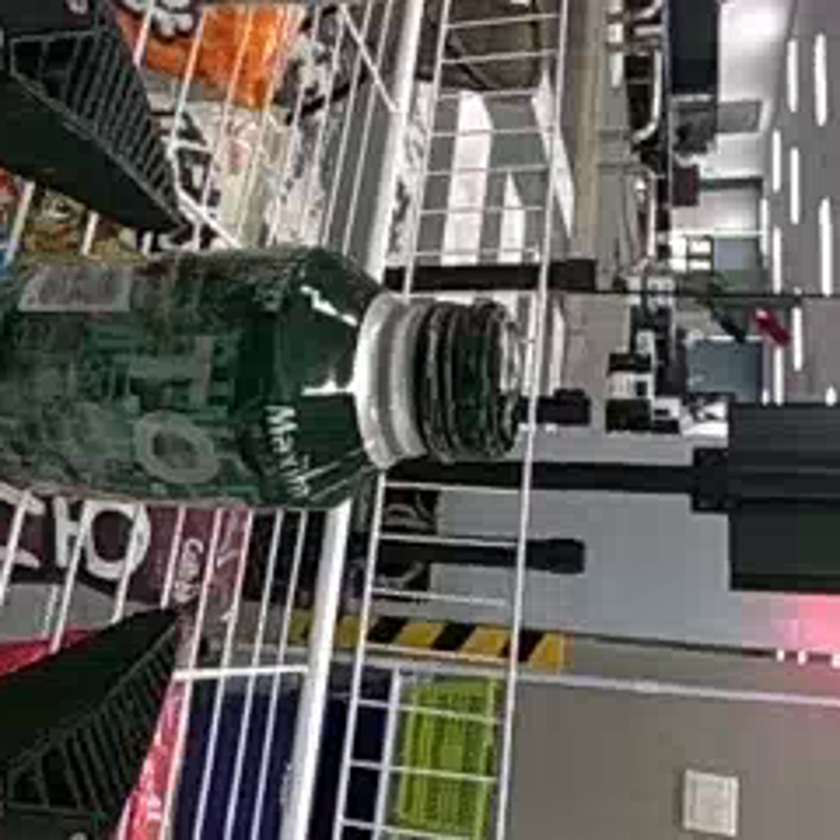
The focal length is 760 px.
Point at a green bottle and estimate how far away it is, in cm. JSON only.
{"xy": [215, 376], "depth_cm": 16.4}
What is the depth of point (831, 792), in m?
1.69
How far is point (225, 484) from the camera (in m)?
0.17
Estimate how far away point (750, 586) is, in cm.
127.8
